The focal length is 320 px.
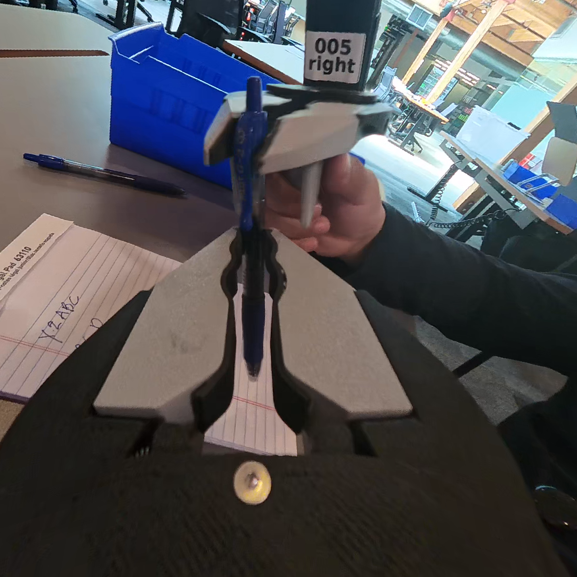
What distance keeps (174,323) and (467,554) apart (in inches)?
2.70

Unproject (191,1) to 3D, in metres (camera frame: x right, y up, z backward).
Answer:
(-0.602, 1.784, -1.770)

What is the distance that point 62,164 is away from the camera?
253 mm

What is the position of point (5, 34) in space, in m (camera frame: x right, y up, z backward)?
(-0.400, 0.360, -0.380)

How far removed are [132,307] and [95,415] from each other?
0.103 ft

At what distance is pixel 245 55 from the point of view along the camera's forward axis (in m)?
1.463

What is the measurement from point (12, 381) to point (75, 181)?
188mm

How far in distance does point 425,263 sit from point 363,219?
0.427ft

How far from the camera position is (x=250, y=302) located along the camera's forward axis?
138 millimetres

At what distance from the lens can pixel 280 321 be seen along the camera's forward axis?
8.7 cm

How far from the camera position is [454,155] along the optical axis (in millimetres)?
3196

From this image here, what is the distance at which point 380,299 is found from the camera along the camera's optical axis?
36.6 cm

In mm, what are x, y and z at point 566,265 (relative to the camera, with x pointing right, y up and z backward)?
(1556, 149, -1993)

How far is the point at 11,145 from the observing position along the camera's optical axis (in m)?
0.249

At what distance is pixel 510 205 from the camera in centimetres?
213.3

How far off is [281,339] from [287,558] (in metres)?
0.042

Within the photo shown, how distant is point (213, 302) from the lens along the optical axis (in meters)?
0.090
